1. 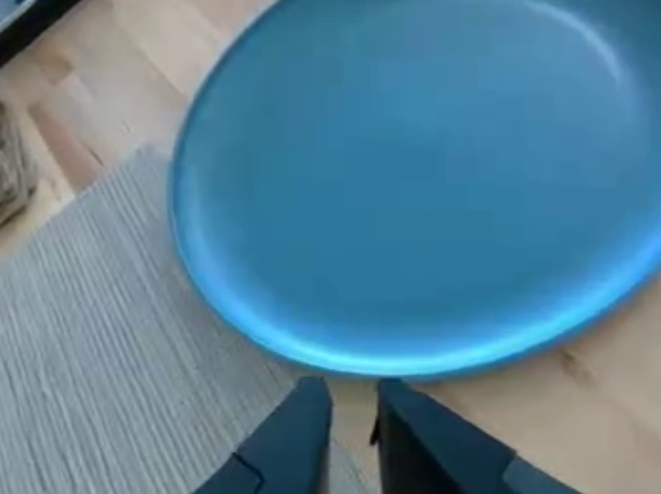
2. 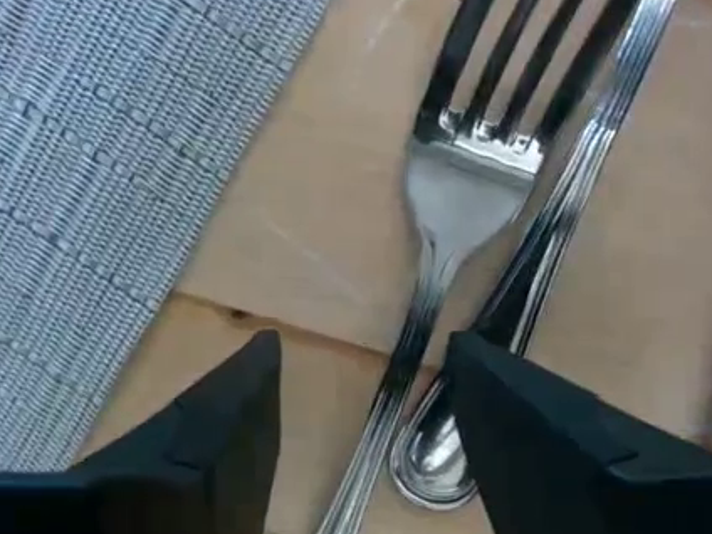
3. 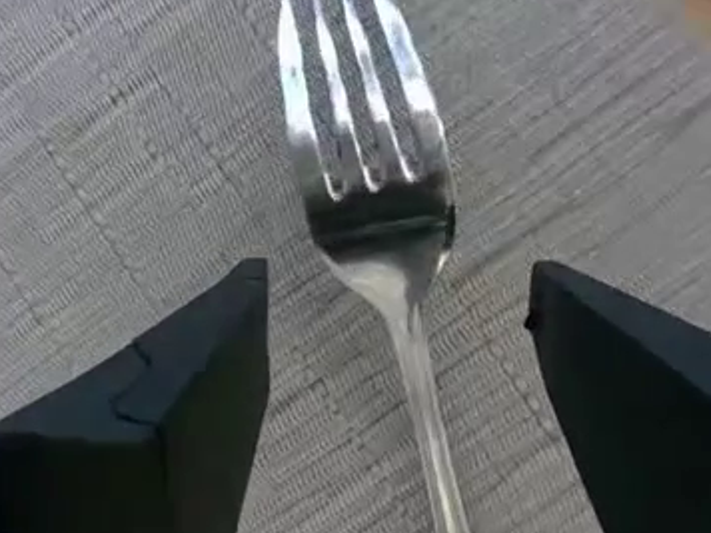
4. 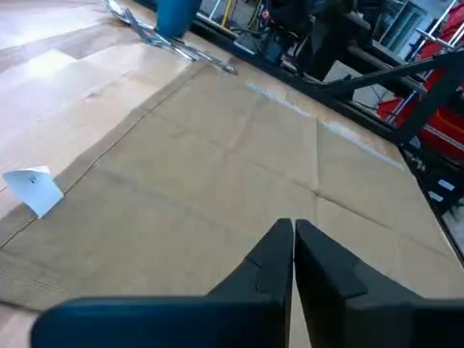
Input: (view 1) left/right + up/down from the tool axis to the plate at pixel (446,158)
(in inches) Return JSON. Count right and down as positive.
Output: {"right_in": 2.1, "down_in": -0.8}
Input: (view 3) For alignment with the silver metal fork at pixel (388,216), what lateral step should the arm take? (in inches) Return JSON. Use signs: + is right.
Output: {"right_in": -0.2}
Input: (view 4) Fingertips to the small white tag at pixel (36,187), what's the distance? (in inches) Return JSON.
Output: {"value_in": 7.1}
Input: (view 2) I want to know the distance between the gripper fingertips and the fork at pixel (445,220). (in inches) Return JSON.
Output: {"value_in": 1.2}
